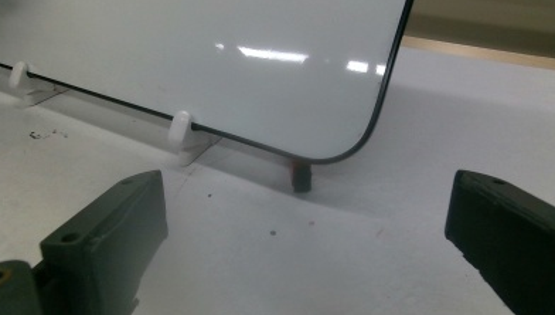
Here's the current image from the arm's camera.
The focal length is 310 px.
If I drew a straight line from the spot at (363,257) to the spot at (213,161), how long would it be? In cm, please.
Somewhere around 11.5 centimeters.

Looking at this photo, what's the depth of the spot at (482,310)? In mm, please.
Its depth is about 141 millimeters.

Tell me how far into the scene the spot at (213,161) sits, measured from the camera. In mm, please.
It's roughly 212 millimeters from the lens.

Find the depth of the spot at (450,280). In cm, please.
It's roughly 15.1 centimeters from the lens.

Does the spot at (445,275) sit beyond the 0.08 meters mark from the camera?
Yes

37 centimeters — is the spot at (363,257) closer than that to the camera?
Yes

